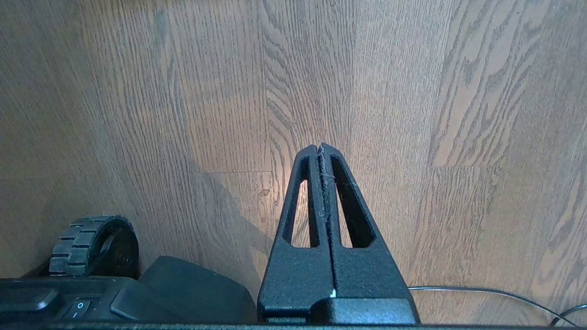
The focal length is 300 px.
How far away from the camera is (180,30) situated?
0.396m

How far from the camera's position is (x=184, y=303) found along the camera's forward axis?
398 mm

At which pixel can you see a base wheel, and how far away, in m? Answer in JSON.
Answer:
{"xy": [93, 245], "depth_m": 0.426}

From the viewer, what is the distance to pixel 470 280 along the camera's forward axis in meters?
0.566

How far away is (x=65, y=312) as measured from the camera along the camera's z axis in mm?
321

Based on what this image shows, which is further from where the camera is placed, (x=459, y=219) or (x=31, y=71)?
(x=459, y=219)

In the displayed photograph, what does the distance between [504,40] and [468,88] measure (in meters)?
0.072

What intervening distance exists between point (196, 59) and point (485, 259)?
1.984 feet

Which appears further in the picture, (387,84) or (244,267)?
(244,267)

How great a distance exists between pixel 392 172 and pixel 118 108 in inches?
17.12

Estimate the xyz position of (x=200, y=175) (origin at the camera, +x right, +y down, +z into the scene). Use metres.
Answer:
(-0.154, 0.013, 0.486)

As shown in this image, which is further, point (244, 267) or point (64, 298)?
point (244, 267)

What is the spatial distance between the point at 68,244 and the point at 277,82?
37.7 centimetres

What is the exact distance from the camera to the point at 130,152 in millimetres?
472

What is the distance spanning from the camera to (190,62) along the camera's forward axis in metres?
0.413

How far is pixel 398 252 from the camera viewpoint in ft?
1.758

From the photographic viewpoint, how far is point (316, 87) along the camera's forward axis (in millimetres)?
422

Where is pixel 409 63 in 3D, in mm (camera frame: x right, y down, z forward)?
(160, -144, 406)
